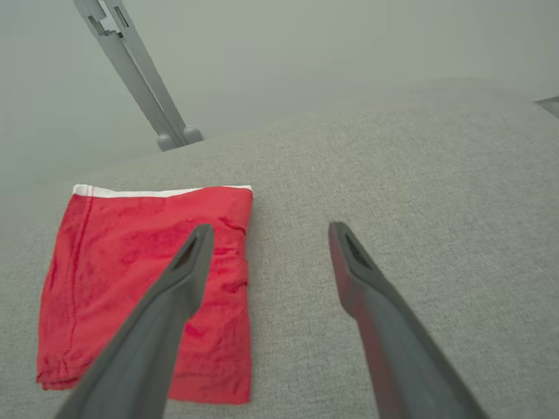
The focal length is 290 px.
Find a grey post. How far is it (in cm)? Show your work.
Position in the image: (138, 69)
Edge pixels: (121, 80), (152, 61)
Apparent span = sqrt((152 - 121)^2 + (80 - 61)^2) = 36 px
Actual span: about 7.8 cm
Depth = focal length * actual span / apparent span = 290 * 7.8 / 36 = 62.8 cm
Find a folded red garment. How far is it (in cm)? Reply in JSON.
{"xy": [120, 279], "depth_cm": 22.0}
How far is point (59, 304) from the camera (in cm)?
21.4
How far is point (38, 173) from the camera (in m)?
0.768
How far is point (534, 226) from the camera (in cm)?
21.2
